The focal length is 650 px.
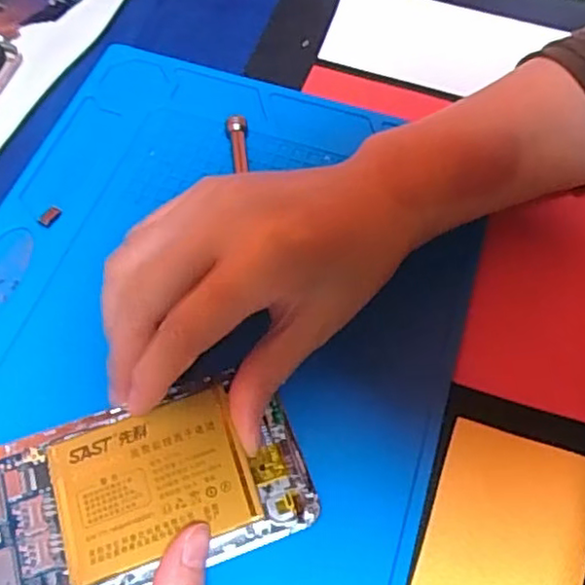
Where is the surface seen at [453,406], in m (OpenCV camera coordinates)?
(0.069, 0.049, 0.281)

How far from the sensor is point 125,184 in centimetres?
33.0

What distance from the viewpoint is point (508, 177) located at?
0.291 metres

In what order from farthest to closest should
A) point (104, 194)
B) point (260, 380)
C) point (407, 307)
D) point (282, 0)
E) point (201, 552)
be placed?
point (282, 0) > point (104, 194) > point (407, 307) > point (260, 380) > point (201, 552)

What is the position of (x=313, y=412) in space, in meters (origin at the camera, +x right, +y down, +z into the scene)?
(0.009, 0.050, 0.272)

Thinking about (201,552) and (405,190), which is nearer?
(201,552)

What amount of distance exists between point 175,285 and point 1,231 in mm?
122

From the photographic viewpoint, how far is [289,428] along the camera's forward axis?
0.268 meters

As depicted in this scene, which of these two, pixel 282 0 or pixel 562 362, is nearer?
pixel 562 362

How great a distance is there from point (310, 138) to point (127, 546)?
216 mm

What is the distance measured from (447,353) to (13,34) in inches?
12.25

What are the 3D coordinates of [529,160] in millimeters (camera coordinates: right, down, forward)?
(106, -59, 292)

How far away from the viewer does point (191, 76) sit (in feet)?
1.198

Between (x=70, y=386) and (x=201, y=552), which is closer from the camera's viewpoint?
(x=201, y=552)

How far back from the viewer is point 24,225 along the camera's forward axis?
31.4 cm

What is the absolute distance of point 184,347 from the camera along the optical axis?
0.778ft

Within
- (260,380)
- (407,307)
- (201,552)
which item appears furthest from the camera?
(407,307)

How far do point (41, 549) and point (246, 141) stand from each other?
0.214 m

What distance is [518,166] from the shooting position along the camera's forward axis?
0.955 feet

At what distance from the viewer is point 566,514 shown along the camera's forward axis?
26.2cm

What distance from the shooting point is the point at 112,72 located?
0.362 metres

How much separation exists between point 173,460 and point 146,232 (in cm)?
8.9

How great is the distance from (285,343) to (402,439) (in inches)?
2.59
